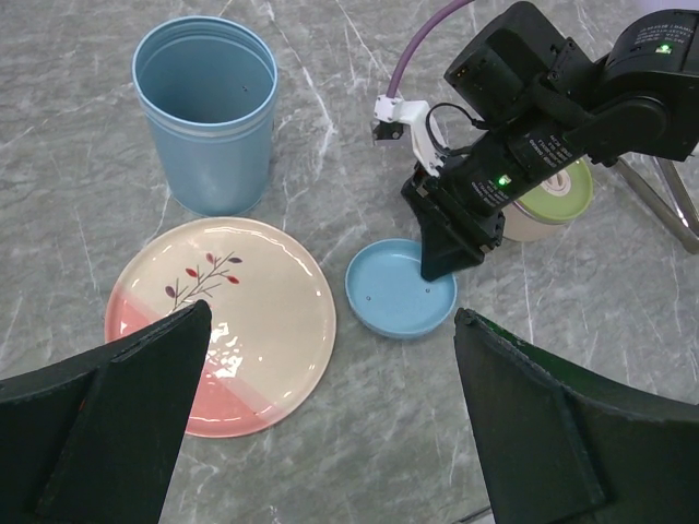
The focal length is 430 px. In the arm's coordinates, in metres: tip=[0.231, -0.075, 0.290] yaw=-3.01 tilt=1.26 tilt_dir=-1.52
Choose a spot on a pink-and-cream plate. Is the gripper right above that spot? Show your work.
Pink-and-cream plate: at (265, 289)
Where the gripper would land: (273, 385)
Error right in the image: about -0.014 m
Error up in the image: about 0.092 m
Image right, in the arm's axes = (cos(yaw), sin(yaw)) = (cos(-3.01), sin(-3.01)) = (-0.991, -0.131)
Image up, in the arm's axes = (-sin(yaw), cos(yaw)) = (0.131, -0.991)
Move = error right * image right + error up * image up = -0.014 * (-0.991, -0.131) + 0.092 * (0.131, -0.991) = (0.026, -0.089) m
New position = tip + move = (0.231, -0.075) + (0.026, -0.089) = (0.257, -0.164) m
Distance to move = sqrt(0.026^2 + (-0.089)^2) = 0.093 m
Lined up (within 0.02 m)? 0.093 >= 0.02, so no
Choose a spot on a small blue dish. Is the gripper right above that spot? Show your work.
Small blue dish: at (397, 305)
Where the gripper would land: (273, 385)
Error right in the image: about 0.121 m
Error up in the image: about 0.085 m
Image right, in the arm's axes = (cos(yaw), sin(yaw)) = (cos(-3.01), sin(-3.01)) = (-0.991, -0.131)
Image up, in the arm's axes = (-sin(yaw), cos(yaw)) = (0.131, -0.991)
Move = error right * image right + error up * image up = 0.121 * (-0.991, -0.131) + 0.085 * (0.131, -0.991) = (-0.109, -0.100) m
New position = tip + move = (0.231, -0.075) + (-0.109, -0.100) = (0.122, -0.175) m
Distance to move = sqrt((-0.109)^2 + (-0.100)^2) = 0.148 m
Lined up (within 0.02 m)? 0.148 >= 0.02, so no
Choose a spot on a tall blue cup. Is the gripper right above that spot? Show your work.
Tall blue cup: at (202, 70)
Where the gripper would land: (273, 385)
Error right in the image: about -0.090 m
Error up in the image: about 0.262 m
Image right, in the arm's axes = (cos(yaw), sin(yaw)) = (cos(-3.01), sin(-3.01)) = (-0.991, -0.131)
Image up, in the arm's axes = (-sin(yaw), cos(yaw)) = (0.131, -0.991)
Move = error right * image right + error up * image up = -0.090 * (-0.991, -0.131) + 0.262 * (0.131, -0.991) = (0.124, -0.248) m
New position = tip + move = (0.231, -0.075) + (0.124, -0.248) = (0.355, -0.323) m
Distance to move = sqrt(0.124^2 + (-0.248)^2) = 0.277 m
Lined up (within 0.02 m)? 0.277 >= 0.02, so no
